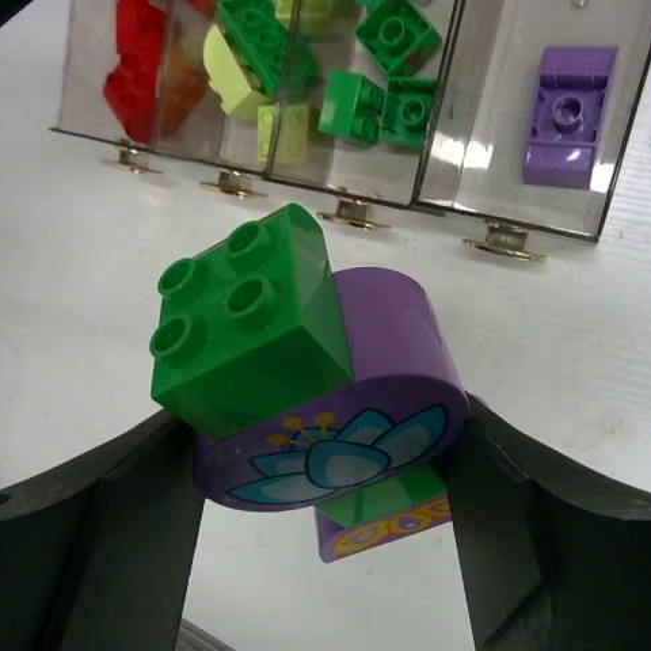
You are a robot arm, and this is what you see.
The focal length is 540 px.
1. In a pixel editor, which arrow, right or left, would you hold to drag a marker placed on the green block seen at [250, 342] over to the purple brick seen at [575, 75]?
A) left
B) right
B)
2. If a tool sweeps the green block seen at [250, 342] rightward in the camera image, does the green block seen at [250, 342] get closer to the purple brick seen at [575, 75]?
A) no
B) yes
B)
3. If a cord tied at the lens exactly reached the purple brick seen at [575, 75], would it be too short for the green block seen at [250, 342]?
A) no
B) yes
A)
4. If y coordinates were measured upward from the bottom edge of the photo, which of the green block seen at [250, 342] or the purple brick seen at [575, 75] would have the larger y?
A) the green block
B) the purple brick
B)
